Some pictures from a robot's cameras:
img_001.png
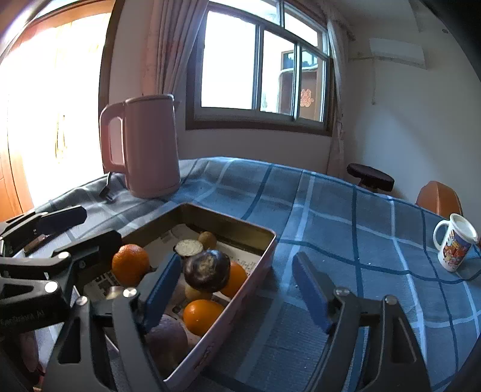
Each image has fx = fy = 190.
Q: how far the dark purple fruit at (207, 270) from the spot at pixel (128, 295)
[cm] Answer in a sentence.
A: They're about 7.6 cm apart.
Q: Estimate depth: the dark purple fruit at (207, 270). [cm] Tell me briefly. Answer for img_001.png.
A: Roughly 13.7 cm from the viewpoint.
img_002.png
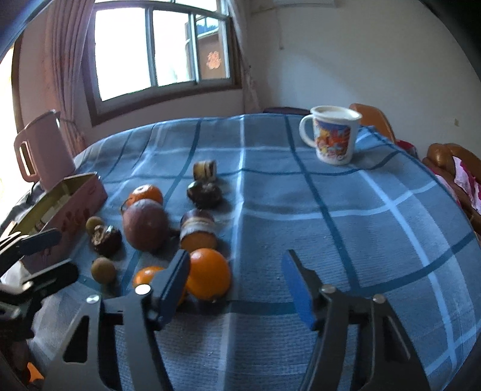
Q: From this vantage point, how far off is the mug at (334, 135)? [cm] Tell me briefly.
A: About 26.4 cm from the camera.
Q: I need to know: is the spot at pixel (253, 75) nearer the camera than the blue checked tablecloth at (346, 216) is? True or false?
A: False.
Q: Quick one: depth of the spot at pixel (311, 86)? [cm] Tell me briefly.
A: Roughly 183.0 cm from the viewpoint.
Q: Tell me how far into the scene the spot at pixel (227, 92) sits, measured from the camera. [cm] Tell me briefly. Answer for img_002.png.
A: Estimated at 189.4 cm.
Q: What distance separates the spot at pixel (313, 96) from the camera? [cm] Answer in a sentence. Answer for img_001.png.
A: It's roughly 179.8 cm from the lens.
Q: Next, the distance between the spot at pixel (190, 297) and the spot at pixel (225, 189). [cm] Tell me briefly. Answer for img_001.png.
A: Close to 28.4 cm.
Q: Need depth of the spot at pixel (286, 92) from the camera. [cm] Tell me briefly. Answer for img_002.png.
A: Somewhere near 206.5 cm.
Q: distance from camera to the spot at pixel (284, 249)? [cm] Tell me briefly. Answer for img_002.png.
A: 16.4 cm or so.
